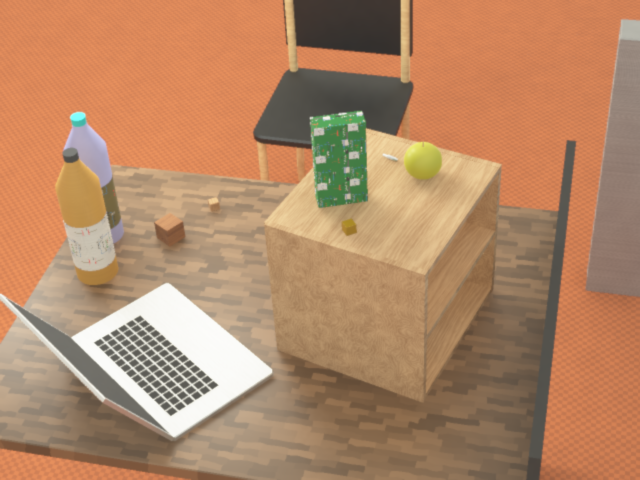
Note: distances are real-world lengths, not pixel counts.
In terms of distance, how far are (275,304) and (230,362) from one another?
0.151 metres

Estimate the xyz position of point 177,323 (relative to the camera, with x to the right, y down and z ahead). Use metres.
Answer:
(-0.284, 0.167, 2.261)

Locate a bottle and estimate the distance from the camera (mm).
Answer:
[85,221], 2272 mm

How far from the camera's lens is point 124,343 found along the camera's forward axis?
87.54 inches

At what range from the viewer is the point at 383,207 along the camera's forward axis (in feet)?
6.651

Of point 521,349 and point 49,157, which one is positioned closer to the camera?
point 521,349

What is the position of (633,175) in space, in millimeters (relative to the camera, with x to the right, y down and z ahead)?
(899, -185, 3250)

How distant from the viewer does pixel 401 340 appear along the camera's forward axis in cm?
201.1

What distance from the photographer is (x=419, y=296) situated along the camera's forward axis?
1920 millimetres

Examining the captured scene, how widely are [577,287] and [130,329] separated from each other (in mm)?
1784

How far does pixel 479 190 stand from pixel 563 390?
137.4 centimetres

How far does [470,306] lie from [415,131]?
82.74 inches

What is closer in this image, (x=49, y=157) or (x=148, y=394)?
(x=148, y=394)

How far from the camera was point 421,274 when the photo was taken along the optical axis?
1886 millimetres

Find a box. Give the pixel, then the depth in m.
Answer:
(339, 159), 1.973 m

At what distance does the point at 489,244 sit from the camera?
2.226 m

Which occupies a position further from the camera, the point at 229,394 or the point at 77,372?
the point at 229,394

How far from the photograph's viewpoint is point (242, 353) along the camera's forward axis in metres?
2.188

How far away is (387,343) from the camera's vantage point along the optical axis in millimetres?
2034
